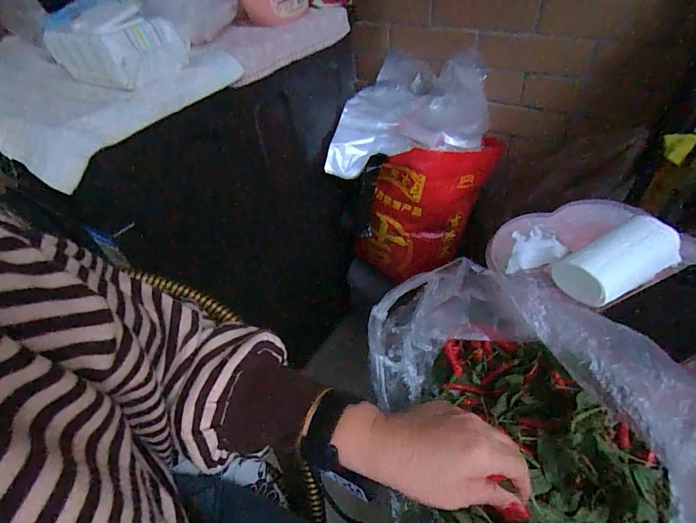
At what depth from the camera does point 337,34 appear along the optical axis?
0.690 metres

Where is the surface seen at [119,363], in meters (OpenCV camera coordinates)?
(-0.131, 0.059, 0.214)

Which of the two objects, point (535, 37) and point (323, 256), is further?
point (323, 256)

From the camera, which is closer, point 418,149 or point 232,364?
point 232,364

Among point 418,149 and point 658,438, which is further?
point 418,149

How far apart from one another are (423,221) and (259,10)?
49.3 cm

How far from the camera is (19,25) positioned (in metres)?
0.683

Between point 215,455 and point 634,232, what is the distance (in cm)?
47.2

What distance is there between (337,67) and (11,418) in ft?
2.372

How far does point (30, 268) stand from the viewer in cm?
18.5

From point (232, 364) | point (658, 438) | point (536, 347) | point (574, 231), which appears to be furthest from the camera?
point (574, 231)

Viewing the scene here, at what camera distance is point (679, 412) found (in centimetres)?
21.9

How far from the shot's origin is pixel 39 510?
0.511 ft

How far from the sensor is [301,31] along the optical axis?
2.047ft

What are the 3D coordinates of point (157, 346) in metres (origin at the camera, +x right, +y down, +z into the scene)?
(-0.150, 0.067, 0.294)

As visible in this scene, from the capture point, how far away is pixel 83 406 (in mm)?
191

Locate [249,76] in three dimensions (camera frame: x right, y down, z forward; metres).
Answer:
(-0.143, -0.269, 0.544)

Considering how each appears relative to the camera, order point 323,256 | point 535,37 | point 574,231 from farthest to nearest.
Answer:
point 323,256, point 535,37, point 574,231

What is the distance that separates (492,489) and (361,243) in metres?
0.634

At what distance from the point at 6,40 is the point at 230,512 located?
0.897m

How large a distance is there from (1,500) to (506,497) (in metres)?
0.298

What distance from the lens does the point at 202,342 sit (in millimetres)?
326

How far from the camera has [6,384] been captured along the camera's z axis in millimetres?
159
